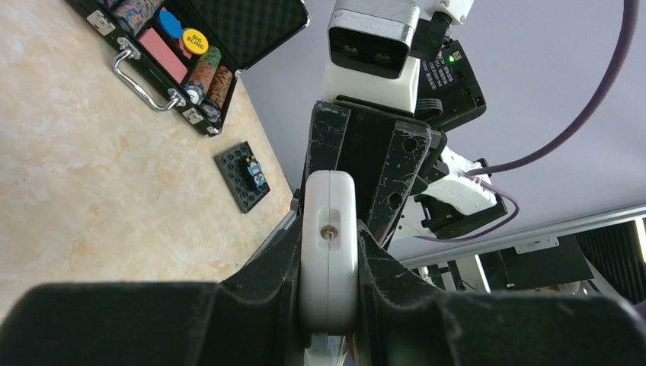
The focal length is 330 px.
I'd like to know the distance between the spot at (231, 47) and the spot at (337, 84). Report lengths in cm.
61.2 centimeters

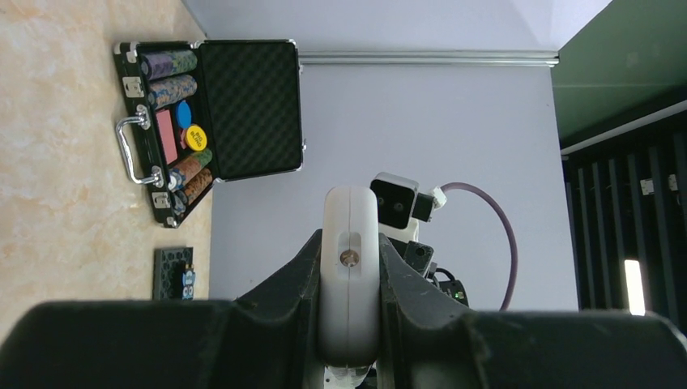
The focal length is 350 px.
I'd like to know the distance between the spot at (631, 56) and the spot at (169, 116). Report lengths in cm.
204.9 centimeters

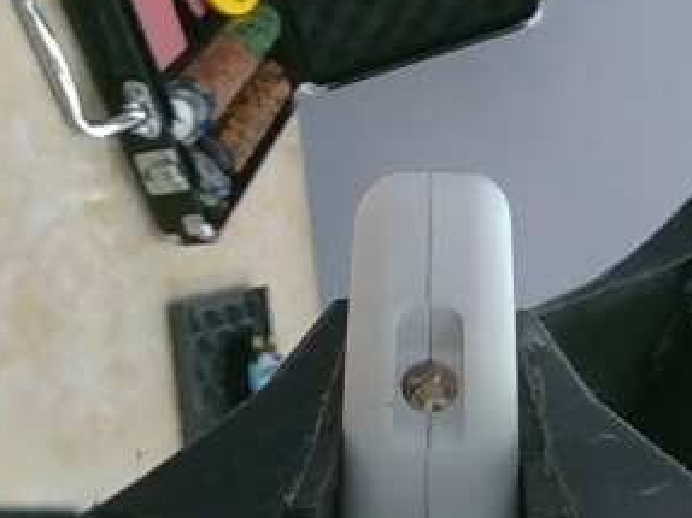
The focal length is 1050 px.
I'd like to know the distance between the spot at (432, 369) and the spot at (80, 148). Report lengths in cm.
53.2 centimeters

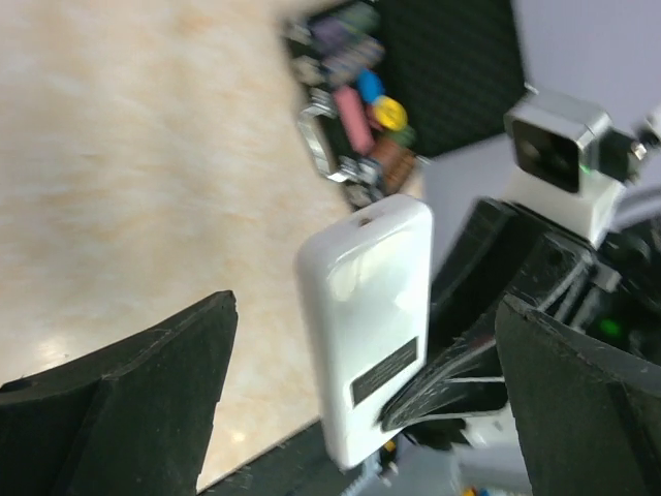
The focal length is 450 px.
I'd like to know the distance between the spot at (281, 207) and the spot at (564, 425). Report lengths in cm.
47.3 centimeters

